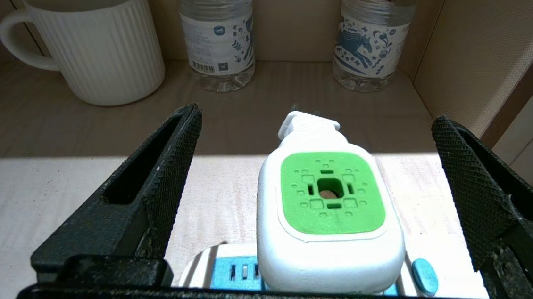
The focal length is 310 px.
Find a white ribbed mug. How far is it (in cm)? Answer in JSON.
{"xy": [95, 37], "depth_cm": 26.2}
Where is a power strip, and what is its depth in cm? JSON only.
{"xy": [235, 273], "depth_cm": 15.5}
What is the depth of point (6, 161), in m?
0.26
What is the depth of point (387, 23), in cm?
28.4
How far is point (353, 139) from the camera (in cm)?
28.4
